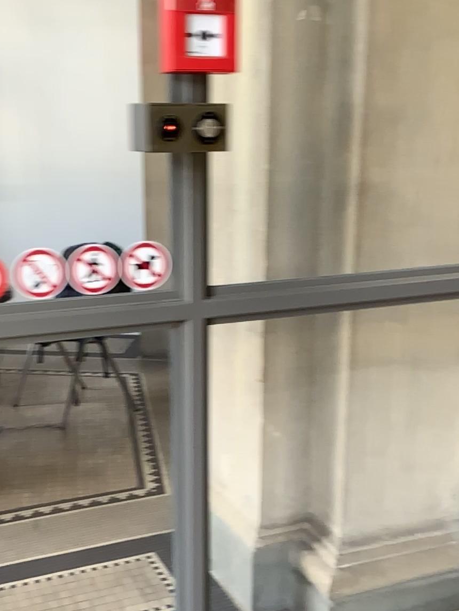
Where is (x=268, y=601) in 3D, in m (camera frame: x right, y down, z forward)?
(0.13, 0.95, 2.70)

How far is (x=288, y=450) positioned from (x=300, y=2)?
50.6 inches

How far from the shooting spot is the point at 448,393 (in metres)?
2.65

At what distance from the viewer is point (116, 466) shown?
12.4ft

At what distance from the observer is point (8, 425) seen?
4.24 metres

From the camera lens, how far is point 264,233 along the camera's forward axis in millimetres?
2482

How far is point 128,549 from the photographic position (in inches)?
120

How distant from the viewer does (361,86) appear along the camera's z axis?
2.31 meters

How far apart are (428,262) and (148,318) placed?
107 centimetres

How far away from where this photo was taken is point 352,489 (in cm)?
256

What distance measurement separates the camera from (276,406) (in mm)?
2597

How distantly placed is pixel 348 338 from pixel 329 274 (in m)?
0.19

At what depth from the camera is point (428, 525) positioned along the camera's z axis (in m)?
2.70

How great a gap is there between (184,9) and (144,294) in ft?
1.75

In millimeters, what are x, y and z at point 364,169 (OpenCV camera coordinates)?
(367, -367, 2367)

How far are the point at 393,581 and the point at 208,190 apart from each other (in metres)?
1.32

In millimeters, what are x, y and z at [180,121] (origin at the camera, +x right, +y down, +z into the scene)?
(-88, -329, 1558)
